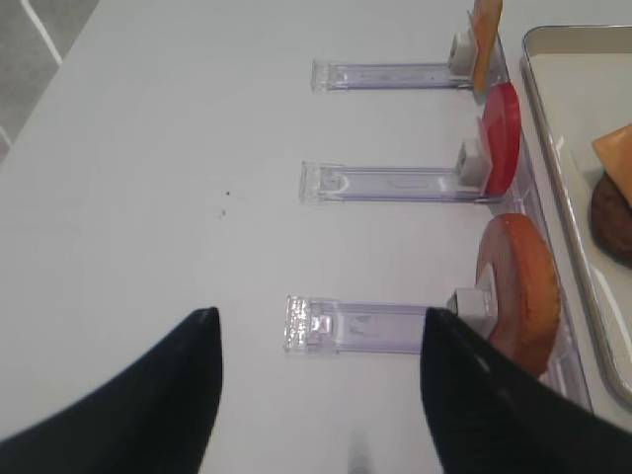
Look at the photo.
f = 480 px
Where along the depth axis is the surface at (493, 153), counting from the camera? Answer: 0.358 metres.
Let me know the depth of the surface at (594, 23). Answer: 0.510 metres.
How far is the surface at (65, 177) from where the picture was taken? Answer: 0.429 metres.
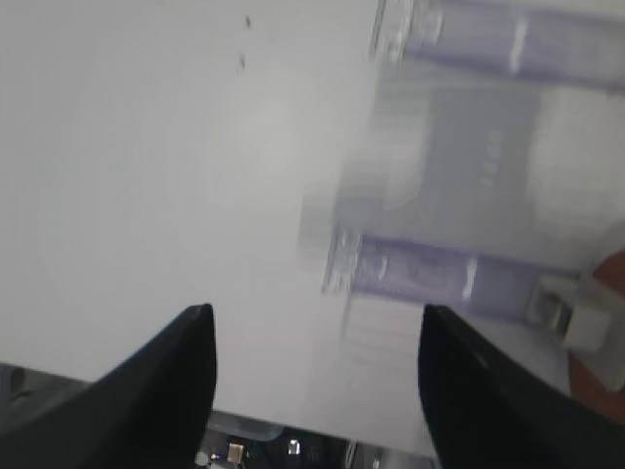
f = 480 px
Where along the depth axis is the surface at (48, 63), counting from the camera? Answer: 0.251 metres.
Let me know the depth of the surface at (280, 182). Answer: 0.251 metres.
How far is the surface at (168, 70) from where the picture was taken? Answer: 0.245 metres.
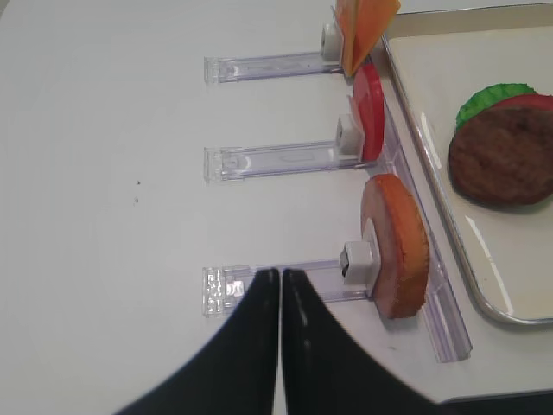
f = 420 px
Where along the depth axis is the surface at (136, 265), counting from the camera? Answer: 0.345 metres.
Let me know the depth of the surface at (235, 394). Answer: 0.062 metres.
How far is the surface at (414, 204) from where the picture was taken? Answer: 0.264 metres.
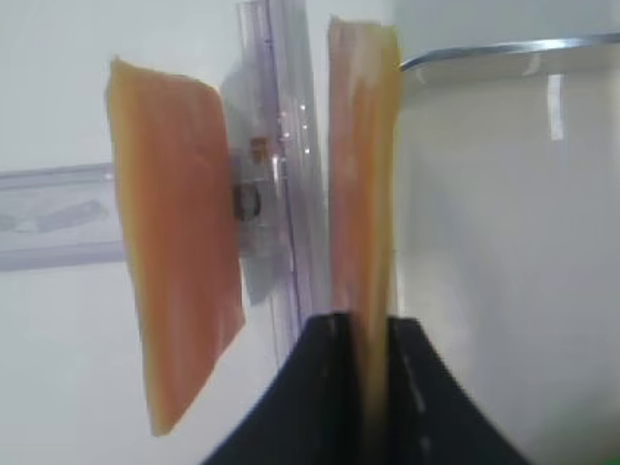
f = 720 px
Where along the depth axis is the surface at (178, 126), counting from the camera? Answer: 0.189 metres.
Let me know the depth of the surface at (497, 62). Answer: 0.223 metres.
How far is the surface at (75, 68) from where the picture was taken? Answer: 0.252 metres.
